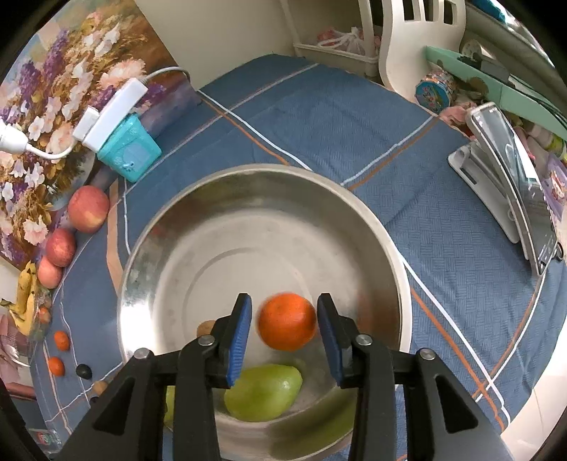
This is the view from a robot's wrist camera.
Question: Is it more than 10 cm from the camera to the spot at pixel column 291, row 81?
Answer: yes

Question: Is it more than 10 cm from the camera to the spot at pixel column 105, row 269?
Answer: yes

Question: Is it more than 7 cm from the camera to the spot at pixel column 275, row 239?
Answer: yes

Question: Is it more than 50 cm from the camera to the spot at pixel column 114, row 167?
Answer: no

Question: Is it more than 9 cm from the camera to the spot at pixel column 287, row 137?
Answer: yes

Question: Is it more than 47 cm from the camera to the spot at pixel column 107, row 232?
Answer: no

